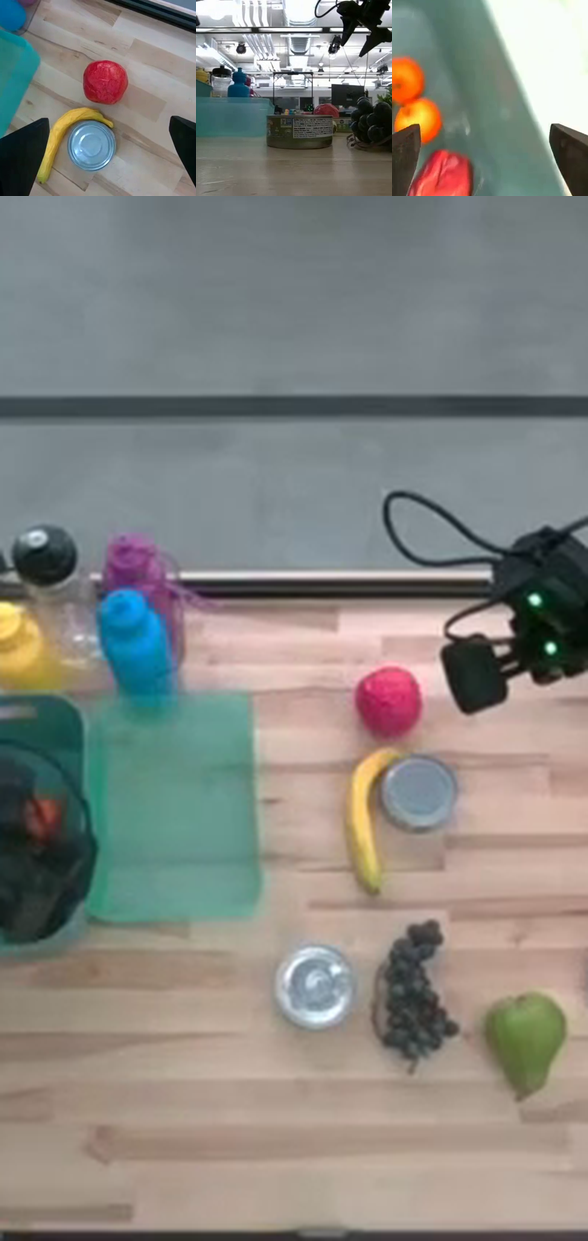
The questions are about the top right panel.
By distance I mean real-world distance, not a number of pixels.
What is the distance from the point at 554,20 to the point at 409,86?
200mm

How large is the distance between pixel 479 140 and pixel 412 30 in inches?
5.55

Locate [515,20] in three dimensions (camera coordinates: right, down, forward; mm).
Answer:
(31, -95, 261)

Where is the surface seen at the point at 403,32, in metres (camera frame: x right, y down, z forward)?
(-0.095, -0.073, 0.220)

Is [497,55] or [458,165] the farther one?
[458,165]

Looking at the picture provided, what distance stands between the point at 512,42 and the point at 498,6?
0.047 meters

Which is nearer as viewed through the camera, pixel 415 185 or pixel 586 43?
pixel 415 185

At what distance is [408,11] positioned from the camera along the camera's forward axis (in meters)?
0.224

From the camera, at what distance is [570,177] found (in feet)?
0.310

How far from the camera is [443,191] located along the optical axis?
0.175 m

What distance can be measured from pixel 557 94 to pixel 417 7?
0.632 feet

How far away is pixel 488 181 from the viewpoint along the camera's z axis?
0.227 m

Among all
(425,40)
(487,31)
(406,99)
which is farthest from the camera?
(425,40)

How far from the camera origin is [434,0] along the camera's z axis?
19.4 centimetres

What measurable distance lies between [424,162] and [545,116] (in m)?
0.148

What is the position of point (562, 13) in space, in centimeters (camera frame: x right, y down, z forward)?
(9.3, -10.9, 27.9)

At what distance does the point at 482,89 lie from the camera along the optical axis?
0.176 meters

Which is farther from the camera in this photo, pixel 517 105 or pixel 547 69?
pixel 547 69

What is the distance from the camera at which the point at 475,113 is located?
21.6 cm

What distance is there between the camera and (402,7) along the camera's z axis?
8.75 inches

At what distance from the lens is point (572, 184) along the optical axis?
0.093 metres

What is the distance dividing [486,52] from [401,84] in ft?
0.314

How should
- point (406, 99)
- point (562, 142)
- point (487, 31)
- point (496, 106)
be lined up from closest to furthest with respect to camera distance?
point (562, 142), point (487, 31), point (496, 106), point (406, 99)
